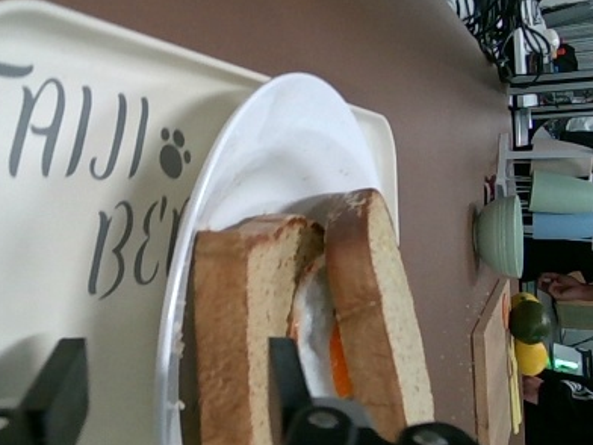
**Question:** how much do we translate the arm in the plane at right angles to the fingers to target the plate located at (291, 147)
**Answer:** Right: 46 millimetres, then up: 52 millimetres.

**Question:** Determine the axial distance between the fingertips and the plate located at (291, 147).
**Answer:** 113 millimetres.

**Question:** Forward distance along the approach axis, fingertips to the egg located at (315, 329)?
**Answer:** 81 millimetres.

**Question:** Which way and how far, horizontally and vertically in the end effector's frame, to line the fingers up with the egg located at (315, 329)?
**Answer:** Right: 53 millimetres, then down: 22 millimetres.

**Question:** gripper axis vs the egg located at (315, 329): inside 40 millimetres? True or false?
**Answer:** False.

